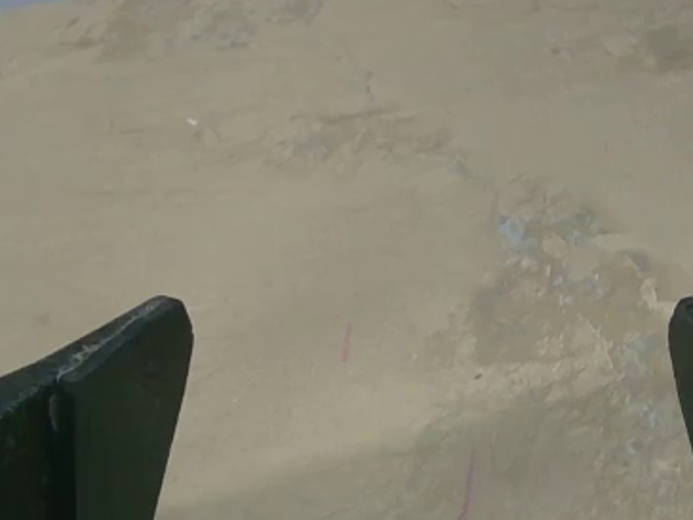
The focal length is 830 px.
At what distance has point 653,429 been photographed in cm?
26.9

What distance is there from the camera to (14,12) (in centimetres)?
50.5

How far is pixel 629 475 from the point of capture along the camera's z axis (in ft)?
0.854

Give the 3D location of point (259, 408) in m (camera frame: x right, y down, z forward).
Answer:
(-0.029, 0.052, 0.297)

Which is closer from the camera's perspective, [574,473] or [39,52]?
[574,473]

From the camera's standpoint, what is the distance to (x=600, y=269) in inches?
12.51

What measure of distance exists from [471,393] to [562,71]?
0.640ft

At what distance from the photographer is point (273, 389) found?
0.302m

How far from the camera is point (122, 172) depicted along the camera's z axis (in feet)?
1.292

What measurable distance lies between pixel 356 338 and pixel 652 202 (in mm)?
139

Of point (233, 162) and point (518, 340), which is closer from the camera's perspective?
point (518, 340)

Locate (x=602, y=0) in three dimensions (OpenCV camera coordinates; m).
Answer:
(0.144, -0.145, 0.445)

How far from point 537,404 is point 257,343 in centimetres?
10.6

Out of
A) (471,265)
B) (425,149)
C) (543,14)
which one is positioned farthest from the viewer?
(543,14)

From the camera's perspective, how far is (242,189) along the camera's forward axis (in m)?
0.375

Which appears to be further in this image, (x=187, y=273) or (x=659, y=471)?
(x=187, y=273)

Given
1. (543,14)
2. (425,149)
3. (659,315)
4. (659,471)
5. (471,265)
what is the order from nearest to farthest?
1. (659,471)
2. (659,315)
3. (471,265)
4. (425,149)
5. (543,14)

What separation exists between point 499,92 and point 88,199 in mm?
199

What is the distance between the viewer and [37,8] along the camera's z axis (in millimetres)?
505

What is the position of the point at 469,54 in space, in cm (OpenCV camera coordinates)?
(6.5, -10.8, 42.5)

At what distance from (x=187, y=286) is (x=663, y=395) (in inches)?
7.35

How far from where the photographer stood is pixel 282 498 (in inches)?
10.75

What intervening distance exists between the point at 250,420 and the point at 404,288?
77mm
